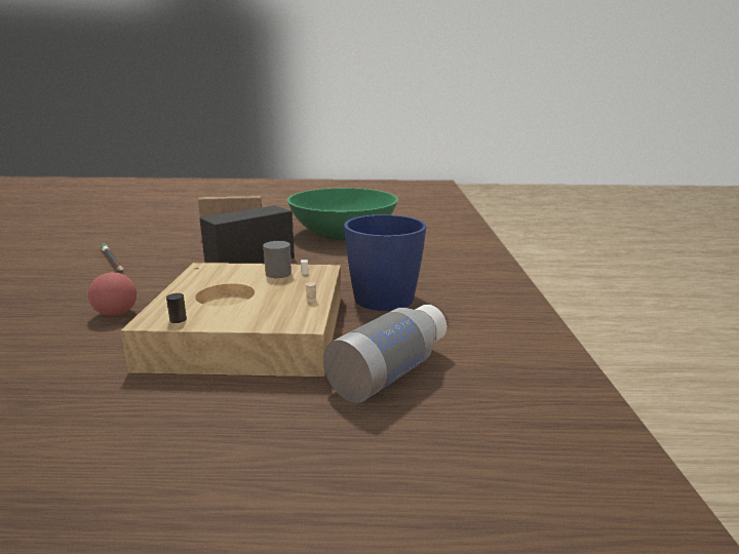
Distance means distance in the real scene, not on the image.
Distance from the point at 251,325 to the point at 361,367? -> ~10 centimetres.
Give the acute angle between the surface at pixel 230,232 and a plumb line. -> ~0 deg.
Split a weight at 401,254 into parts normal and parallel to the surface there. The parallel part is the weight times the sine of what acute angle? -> ~85 deg.
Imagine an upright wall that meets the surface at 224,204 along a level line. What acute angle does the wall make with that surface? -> ~0 deg.
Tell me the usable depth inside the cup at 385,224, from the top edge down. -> ~7 centimetres.
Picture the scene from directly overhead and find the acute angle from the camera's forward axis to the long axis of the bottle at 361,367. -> ~41 deg.
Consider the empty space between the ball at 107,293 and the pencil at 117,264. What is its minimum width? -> ~9 centimetres.
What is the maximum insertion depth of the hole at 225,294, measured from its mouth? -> ~1 centimetre.
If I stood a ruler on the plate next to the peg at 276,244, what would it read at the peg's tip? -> ~3 centimetres.
